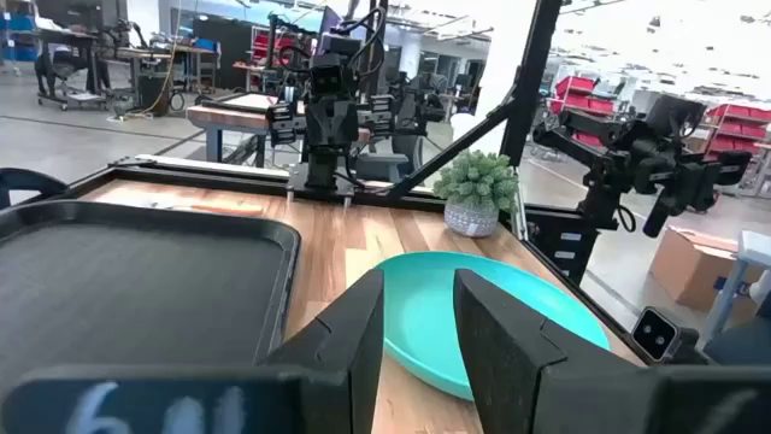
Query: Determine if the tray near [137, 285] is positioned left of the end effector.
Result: Yes.
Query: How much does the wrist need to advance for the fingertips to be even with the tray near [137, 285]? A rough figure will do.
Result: 260 millimeters.
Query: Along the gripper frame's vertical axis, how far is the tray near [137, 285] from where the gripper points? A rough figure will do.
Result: 146 millimeters down.
